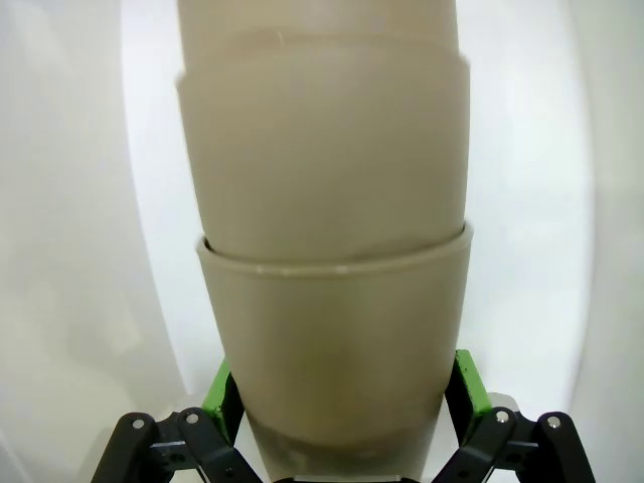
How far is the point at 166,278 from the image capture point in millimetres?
222

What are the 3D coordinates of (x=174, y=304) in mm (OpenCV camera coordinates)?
(-96, 32, 221)

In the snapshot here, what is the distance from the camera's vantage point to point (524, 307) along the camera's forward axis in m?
0.21

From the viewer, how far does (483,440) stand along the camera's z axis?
0.08m

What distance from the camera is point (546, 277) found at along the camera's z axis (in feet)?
0.70

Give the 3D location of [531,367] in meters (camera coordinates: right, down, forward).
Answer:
(0.146, 0.078, 0.214)

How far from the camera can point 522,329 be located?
0.21m

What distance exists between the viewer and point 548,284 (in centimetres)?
21.3

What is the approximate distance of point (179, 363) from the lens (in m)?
0.22

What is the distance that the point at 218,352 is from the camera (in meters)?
0.22

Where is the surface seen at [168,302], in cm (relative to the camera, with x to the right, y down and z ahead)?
(-10.0, 3.1, 22.1)

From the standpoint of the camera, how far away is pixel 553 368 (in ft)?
0.70
